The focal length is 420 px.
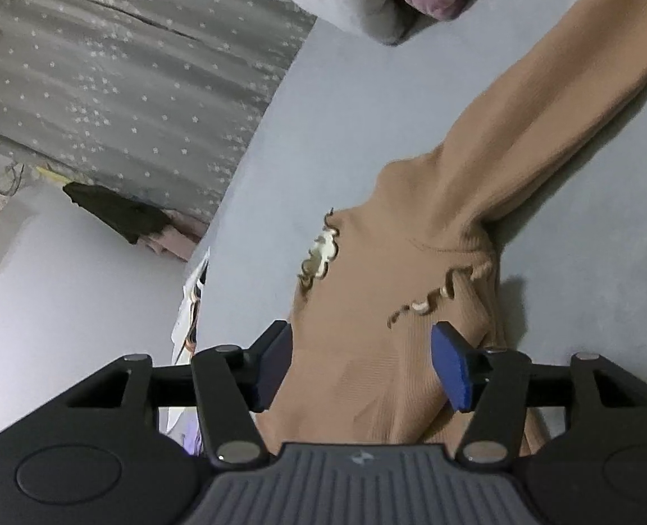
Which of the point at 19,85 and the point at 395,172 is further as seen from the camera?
the point at 19,85

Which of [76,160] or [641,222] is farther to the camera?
[76,160]

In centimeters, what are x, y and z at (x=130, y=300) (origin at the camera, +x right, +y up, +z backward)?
(-122.5, -25.7, -244.3)

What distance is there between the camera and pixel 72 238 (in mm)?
2490

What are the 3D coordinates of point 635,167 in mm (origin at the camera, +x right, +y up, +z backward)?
(135, 39, -141)

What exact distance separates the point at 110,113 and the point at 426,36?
2.58m

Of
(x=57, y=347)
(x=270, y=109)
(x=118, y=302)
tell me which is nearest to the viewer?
(x=270, y=109)

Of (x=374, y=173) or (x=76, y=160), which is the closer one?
(x=374, y=173)

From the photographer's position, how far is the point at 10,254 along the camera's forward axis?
6.908 feet

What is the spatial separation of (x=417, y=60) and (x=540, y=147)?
0.25 meters

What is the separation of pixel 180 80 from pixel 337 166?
86.16 inches

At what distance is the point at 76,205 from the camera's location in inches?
104.92

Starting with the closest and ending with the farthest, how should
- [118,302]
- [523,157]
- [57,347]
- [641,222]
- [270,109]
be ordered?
[641,222]
[523,157]
[270,109]
[57,347]
[118,302]

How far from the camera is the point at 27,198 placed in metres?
2.46

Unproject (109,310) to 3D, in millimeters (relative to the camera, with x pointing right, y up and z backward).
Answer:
(-1308, -308, -2305)

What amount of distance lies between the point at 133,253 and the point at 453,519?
297.6 centimetres

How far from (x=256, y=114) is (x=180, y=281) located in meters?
1.23

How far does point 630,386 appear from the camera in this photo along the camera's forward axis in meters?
0.07

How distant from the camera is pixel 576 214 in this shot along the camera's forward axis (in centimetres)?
16.9

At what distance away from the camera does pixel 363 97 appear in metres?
0.51

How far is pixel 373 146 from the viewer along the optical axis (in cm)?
42.9

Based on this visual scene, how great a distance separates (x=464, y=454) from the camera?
5.8cm

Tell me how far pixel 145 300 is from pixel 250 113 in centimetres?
135.4
